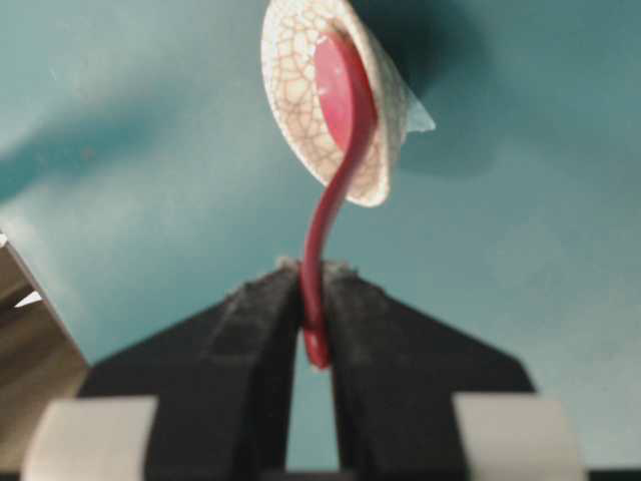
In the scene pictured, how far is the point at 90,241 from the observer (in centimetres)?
35.3

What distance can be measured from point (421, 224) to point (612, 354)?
0.088m

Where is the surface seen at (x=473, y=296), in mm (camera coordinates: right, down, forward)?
(64, 19, 265)

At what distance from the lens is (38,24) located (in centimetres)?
32.6

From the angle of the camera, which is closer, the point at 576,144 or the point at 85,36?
the point at 576,144

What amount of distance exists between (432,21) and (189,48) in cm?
11.1

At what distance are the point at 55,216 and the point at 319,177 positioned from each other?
0.614 ft

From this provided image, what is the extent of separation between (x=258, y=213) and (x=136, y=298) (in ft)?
0.317

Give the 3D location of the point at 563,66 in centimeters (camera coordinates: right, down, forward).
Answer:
(8.6, -6.4, 22.6)

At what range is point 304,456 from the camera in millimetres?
334

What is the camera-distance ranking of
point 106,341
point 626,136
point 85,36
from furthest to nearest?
point 106,341 > point 85,36 > point 626,136

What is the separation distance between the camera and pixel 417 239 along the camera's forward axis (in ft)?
0.884

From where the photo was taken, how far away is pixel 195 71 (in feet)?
0.962

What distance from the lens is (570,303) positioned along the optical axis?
24.9 cm

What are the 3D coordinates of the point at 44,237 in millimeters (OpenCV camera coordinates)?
(-154, -7, 369)

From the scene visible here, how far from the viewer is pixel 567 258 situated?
0.245 metres

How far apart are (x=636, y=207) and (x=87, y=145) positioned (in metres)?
0.256

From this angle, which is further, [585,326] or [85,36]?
[85,36]

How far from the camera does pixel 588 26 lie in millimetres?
219

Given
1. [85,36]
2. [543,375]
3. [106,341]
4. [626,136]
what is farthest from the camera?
[106,341]

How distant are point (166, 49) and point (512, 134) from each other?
15.9 cm

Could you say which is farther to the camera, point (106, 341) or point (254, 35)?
point (106, 341)

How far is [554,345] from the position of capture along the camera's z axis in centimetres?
25.6
